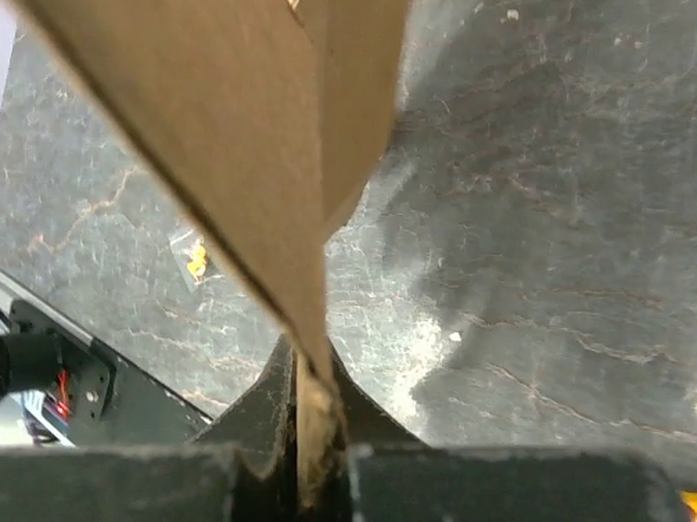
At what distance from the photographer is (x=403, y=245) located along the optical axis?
0.374 meters

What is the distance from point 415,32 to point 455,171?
0.336 ft

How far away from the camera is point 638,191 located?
0.306 meters

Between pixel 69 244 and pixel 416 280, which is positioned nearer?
pixel 416 280

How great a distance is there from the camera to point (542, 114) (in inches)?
13.09

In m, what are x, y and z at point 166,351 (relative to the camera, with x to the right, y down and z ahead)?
(-0.167, 0.083, 0.485)

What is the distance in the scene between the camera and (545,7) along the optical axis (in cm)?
33.5

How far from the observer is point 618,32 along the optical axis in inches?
12.39

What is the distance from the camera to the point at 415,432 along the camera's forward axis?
0.363 meters

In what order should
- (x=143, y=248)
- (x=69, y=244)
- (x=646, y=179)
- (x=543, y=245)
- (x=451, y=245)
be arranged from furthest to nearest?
(x=69, y=244), (x=143, y=248), (x=451, y=245), (x=543, y=245), (x=646, y=179)

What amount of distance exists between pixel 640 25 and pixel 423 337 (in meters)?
0.217

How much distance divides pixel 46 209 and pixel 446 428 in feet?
1.647

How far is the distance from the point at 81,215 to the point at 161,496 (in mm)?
598

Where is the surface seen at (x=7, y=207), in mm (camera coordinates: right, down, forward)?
(-418, -67, 636)

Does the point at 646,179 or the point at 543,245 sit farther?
the point at 543,245

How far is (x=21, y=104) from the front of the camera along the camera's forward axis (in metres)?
0.630

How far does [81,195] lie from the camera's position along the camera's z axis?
1.840 ft
